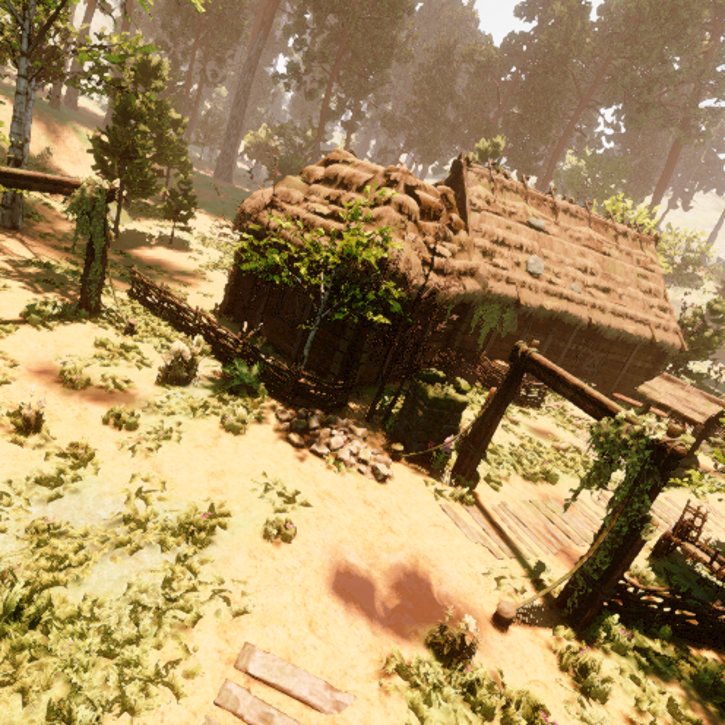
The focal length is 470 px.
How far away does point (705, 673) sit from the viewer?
832 centimetres

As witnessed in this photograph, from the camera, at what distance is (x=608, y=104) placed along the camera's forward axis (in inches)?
2236

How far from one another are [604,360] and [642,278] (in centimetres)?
471

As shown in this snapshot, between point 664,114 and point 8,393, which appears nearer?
point 8,393

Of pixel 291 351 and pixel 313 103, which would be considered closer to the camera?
pixel 291 351

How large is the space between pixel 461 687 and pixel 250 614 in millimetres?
2884

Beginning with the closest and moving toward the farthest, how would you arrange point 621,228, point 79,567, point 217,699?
point 217,699
point 79,567
point 621,228

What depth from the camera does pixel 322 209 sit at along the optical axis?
45.9 ft

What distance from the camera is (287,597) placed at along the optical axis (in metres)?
6.64

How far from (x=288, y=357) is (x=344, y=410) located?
3527 millimetres

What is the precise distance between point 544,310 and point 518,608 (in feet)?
46.9

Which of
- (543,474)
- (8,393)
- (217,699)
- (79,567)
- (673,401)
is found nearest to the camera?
(217,699)

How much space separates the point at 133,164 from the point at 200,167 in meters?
36.4

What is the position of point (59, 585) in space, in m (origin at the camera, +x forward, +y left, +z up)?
(5.48, 3.69, -2.70)

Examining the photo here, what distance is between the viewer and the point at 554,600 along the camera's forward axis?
8.78 m

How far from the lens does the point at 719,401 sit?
51.9 feet

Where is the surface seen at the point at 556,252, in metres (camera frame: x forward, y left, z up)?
(21.28, -8.47, 4.90)

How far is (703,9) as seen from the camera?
4891 cm

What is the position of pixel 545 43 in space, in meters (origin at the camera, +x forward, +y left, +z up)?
(49.47, -18.94, 33.35)

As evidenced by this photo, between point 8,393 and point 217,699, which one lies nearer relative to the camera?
point 217,699

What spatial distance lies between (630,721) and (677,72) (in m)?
61.0

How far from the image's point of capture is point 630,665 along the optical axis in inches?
315

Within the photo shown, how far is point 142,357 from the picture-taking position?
11578 mm
